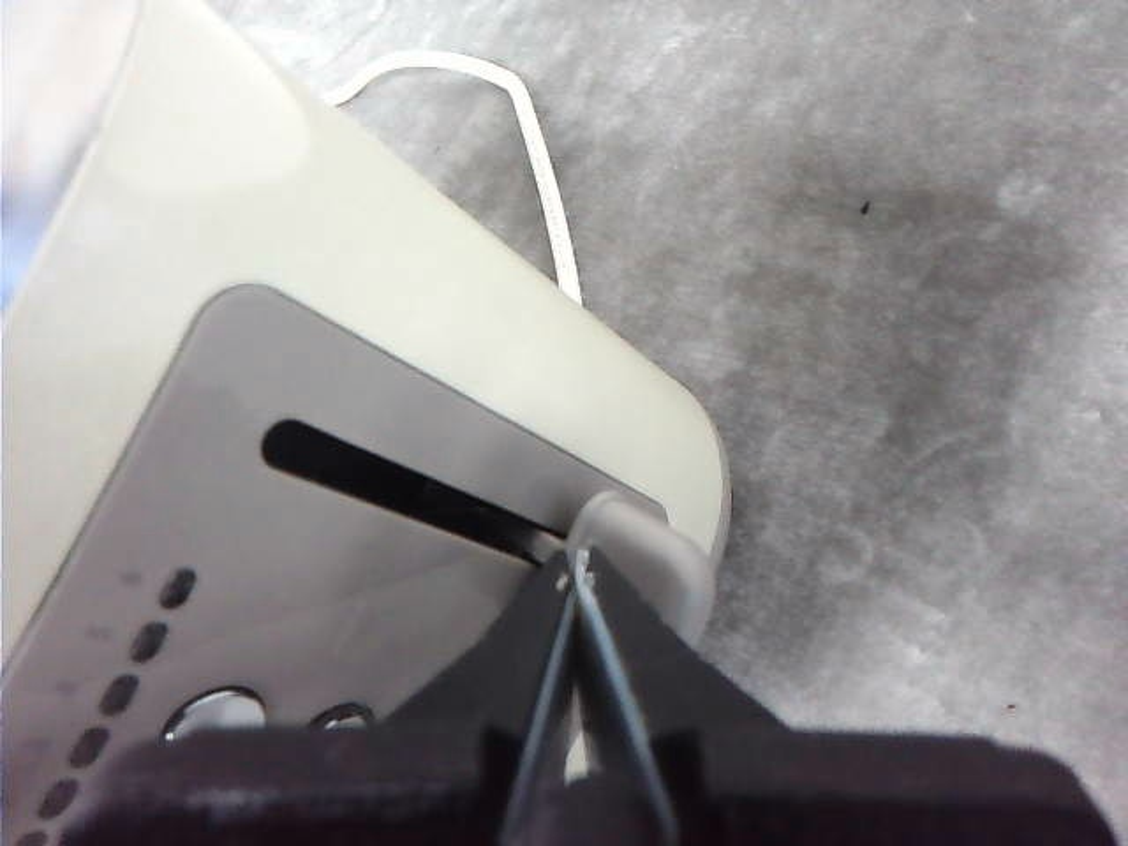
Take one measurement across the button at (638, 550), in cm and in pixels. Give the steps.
Physical size ≈ 2.8 cm
Edge pixels: (584, 508), (710, 606)
Size in the image = √((710 - 584)² + (606 - 508)²) = 160 px
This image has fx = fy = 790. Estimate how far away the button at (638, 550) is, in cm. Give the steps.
Distance = focal length · physical size / size in the image = 790 · 2.8 / 160 = 13.8 cm
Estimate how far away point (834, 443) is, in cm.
19.9
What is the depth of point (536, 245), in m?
0.298
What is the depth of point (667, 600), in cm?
13.7
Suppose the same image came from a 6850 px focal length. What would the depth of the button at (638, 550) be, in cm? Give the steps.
Distance = focal length · physical size / size in the image = 6850 · 2.8 / 160 = 119.9 cm
